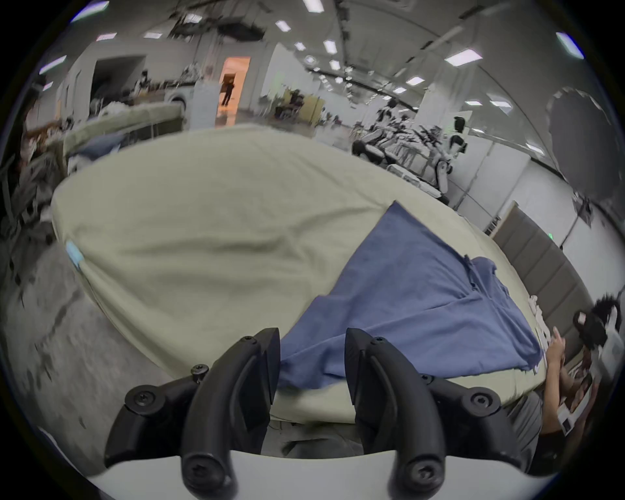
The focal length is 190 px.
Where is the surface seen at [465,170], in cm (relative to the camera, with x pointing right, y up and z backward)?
(314.7, 166.7, -270.9)

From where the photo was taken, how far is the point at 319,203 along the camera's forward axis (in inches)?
13.46

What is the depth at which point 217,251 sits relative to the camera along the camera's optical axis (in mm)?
186

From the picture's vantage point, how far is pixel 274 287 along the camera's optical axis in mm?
179

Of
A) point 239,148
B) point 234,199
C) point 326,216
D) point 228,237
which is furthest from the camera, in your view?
point 239,148

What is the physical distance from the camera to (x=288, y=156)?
0.53 m

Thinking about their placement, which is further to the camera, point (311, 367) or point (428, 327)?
point (428, 327)

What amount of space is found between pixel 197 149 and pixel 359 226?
1.579 ft

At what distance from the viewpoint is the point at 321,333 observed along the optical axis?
0.513ft

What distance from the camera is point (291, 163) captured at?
485mm

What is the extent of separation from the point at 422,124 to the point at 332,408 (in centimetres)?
672.3

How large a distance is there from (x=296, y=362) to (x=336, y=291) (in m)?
0.09

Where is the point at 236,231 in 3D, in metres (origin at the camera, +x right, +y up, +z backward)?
(-0.096, 0.024, -0.219)

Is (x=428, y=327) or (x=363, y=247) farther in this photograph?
(x=363, y=247)

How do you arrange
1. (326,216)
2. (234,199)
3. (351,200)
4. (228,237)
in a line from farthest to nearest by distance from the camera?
1. (351,200)
2. (326,216)
3. (234,199)
4. (228,237)

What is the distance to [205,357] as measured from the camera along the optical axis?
0.11 meters

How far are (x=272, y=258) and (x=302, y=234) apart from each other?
67 millimetres

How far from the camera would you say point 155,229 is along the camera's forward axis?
177 millimetres

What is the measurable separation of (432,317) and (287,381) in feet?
0.63

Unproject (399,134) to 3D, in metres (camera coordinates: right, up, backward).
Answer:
(2.283, 3.067, -3.922)

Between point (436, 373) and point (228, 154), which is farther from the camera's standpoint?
point (228, 154)

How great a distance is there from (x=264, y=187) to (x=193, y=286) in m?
0.24

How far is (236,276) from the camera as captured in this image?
0.17 meters
